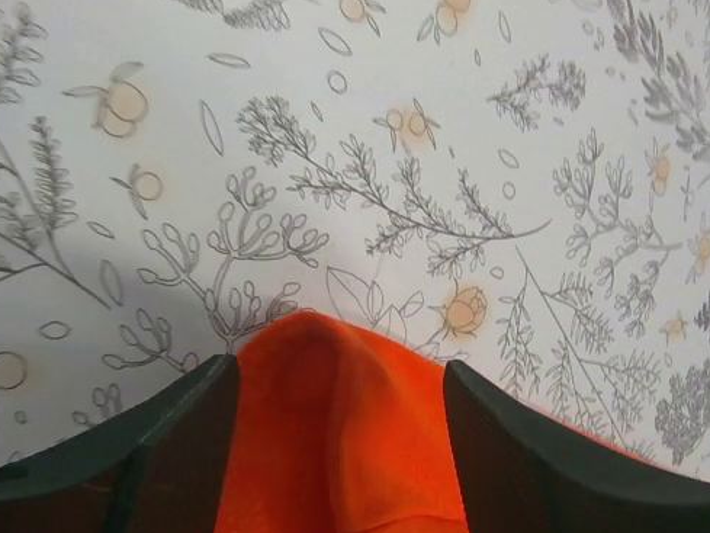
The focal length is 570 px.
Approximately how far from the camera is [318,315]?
16.0 cm

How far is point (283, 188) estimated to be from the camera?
163mm

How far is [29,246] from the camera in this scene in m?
0.129

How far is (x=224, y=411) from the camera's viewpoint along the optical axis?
131 millimetres

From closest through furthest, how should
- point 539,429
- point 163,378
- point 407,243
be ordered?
point 539,429
point 163,378
point 407,243

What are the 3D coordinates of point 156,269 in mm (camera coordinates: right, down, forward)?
(-51, 1, 145)

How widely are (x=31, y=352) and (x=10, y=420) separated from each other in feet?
0.054

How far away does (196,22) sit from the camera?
147 mm

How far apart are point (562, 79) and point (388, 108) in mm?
85

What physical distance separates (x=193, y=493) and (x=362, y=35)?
0.136 m

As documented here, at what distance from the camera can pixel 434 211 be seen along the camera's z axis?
194mm

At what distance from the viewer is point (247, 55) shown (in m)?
0.155

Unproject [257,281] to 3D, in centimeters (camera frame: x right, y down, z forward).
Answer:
(-2.7, 0.4, 16.0)

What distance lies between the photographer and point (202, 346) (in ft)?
0.500

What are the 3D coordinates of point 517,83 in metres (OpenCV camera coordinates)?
(0.059, -0.066, 0.211)

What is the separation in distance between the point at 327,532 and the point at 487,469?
82 millimetres

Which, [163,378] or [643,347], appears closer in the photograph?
[163,378]

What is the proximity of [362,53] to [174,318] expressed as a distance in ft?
0.314

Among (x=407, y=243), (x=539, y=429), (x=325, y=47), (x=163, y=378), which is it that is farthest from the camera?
(x=407, y=243)

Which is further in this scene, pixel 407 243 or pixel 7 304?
pixel 407 243

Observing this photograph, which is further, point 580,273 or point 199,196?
point 580,273

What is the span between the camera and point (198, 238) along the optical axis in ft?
0.492

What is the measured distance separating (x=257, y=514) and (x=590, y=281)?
6.57 inches
